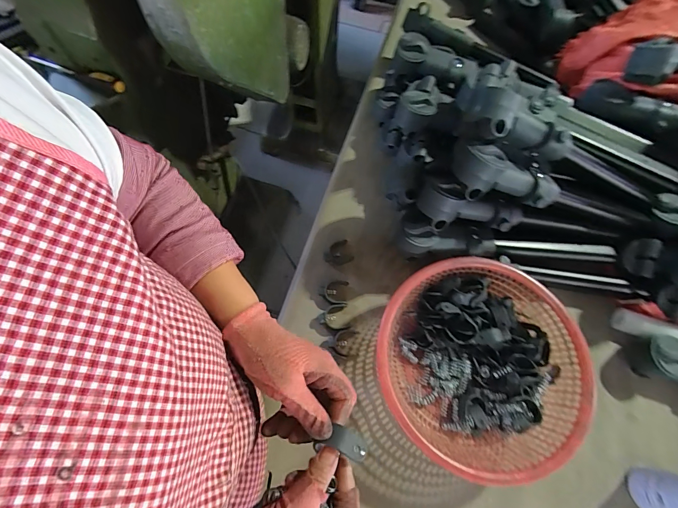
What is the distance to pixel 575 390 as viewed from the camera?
483mm

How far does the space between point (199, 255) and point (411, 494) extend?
18.10 inches

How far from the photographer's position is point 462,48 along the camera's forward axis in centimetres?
73.2

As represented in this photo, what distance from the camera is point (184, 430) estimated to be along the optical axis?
195 millimetres

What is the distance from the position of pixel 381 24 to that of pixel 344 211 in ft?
6.353

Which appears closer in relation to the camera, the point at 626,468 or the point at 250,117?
the point at 626,468

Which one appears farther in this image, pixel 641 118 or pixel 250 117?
pixel 250 117

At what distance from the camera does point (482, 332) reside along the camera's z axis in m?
0.514

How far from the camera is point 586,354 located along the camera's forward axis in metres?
0.485

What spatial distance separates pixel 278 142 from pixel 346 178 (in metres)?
1.006

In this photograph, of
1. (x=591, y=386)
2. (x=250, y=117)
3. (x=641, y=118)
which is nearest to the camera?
(x=591, y=386)

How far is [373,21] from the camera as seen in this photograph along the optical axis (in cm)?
207.2

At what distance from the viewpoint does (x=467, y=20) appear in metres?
0.899

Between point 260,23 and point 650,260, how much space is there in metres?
0.895

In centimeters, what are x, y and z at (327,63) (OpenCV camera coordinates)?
(-4.2, -71.7, 125.2)

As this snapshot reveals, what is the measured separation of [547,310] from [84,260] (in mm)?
585

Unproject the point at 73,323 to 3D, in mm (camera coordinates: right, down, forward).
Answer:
(-126, 33, 158)

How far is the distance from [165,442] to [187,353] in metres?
0.051

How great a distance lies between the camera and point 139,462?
167 millimetres

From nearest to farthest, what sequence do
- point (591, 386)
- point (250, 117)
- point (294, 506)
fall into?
1. point (294, 506)
2. point (591, 386)
3. point (250, 117)

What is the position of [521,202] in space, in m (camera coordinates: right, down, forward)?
(0.273, -0.077, 0.496)

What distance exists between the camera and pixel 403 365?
1.823 ft

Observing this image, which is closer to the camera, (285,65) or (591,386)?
(591,386)
